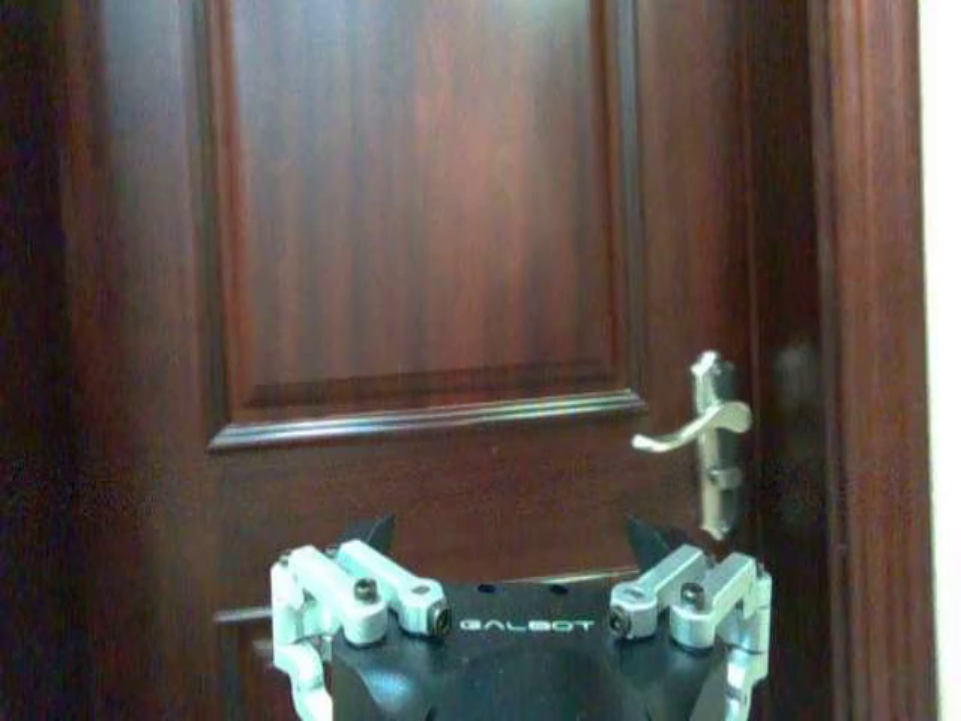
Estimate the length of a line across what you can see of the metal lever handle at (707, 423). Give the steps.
Physical size ~ 12.3 cm
Edges: (633, 442), (749, 413)
Size in pixels = sqrt((749 - 633)**2 + (442 - 413)**2) = 120 px
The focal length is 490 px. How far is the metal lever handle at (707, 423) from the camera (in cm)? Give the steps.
Distance from the camera = focal length * physical size / size in pixels = 490 * 12.3 / 120 = 50.2 cm
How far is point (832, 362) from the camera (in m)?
0.44
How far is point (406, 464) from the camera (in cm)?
52.3
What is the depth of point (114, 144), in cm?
50.3
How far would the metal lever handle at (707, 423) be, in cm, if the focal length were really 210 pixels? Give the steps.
Distance from the camera = focal length * physical size / size in pixels = 210 * 12.3 / 120 = 21.5 cm
